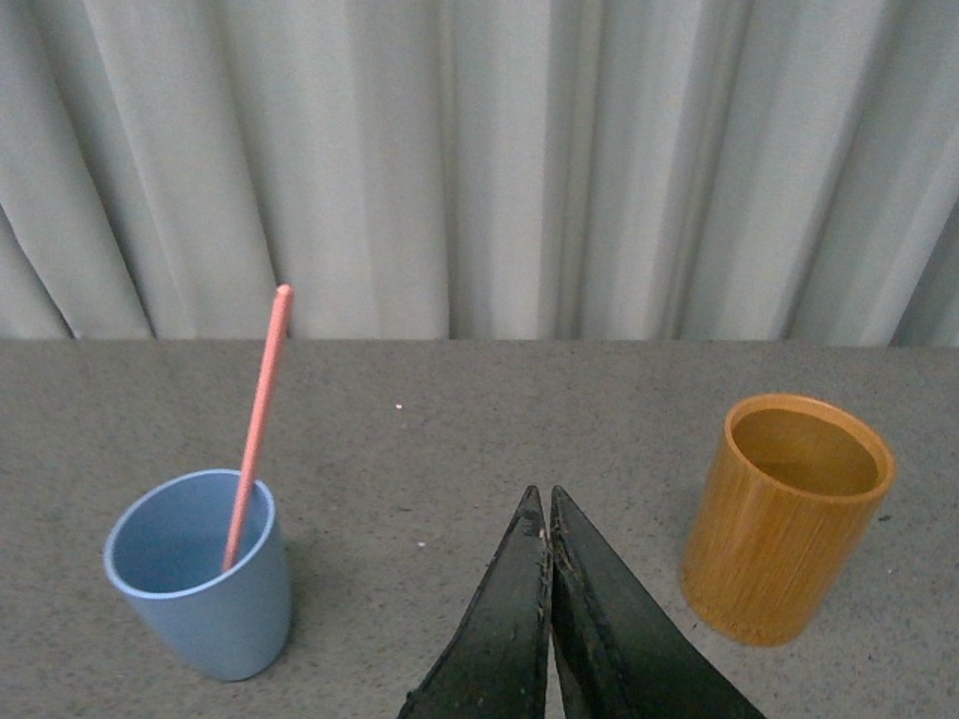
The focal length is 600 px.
### One statement says the orange-brown bamboo holder at [836, 475] is right of the image centre; another says it is left. Which should be rejected, the first or the second?
a. the second
b. the first
a

### For someone facing the lens head-on, which arm, left or right, could reach the orange-brown bamboo holder at [836, 475] without crossing their body?
a. left
b. right
a

